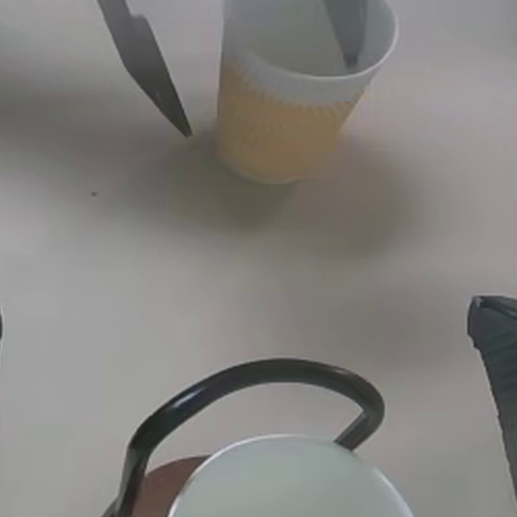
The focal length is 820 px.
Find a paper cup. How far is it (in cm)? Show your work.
Pixel: (290, 89)
Opposite edges: (223, 39), (352, 104)
Apparent size = √((352 - 223)² + (104 - 39)²) = 144 px
Actual size ≈ 5.9 cm
Depth = focal length · actual size / apparent size = 820 · 5.9 / 144 = 33.6 cm
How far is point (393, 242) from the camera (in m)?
0.38
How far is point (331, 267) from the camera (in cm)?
36.8
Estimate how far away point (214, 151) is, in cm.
39.2
